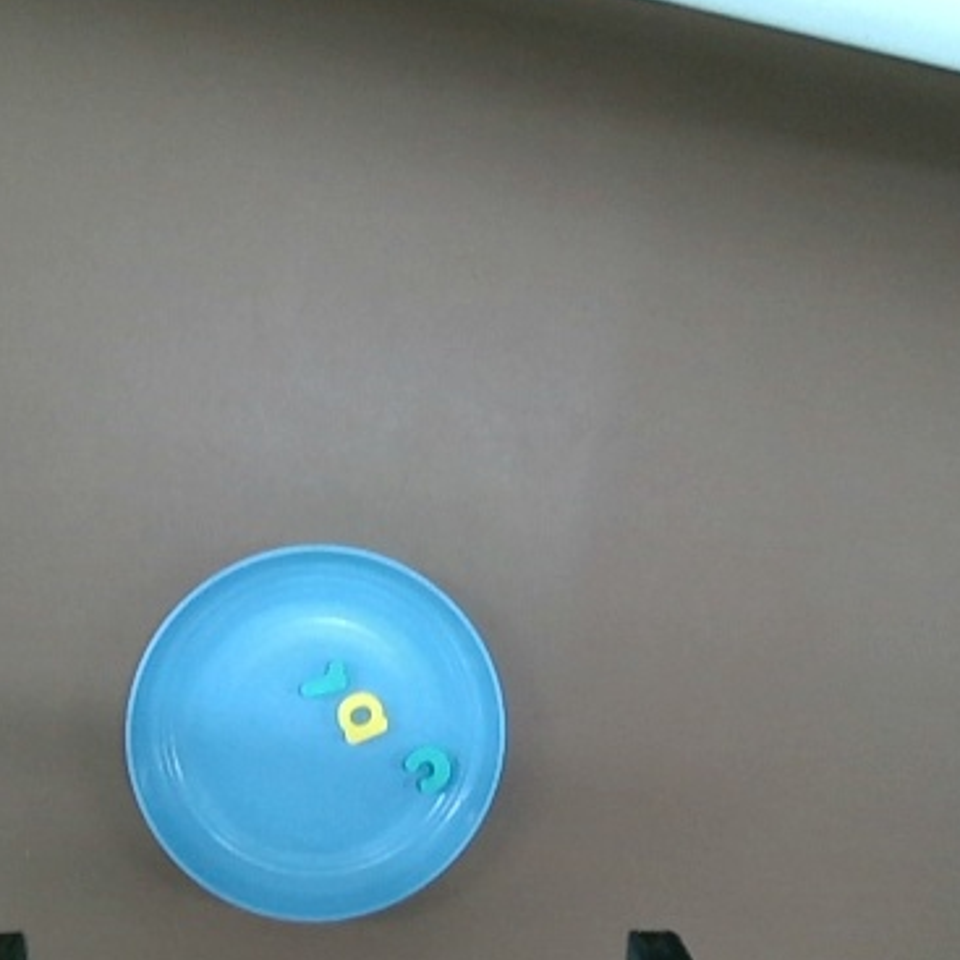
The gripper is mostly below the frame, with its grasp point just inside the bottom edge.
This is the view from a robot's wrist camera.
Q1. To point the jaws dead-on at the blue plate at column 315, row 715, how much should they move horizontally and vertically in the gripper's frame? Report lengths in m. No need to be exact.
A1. 0.03 metres to the left / 0.05 metres down.

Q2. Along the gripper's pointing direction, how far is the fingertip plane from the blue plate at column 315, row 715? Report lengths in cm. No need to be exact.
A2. 38 centimetres.

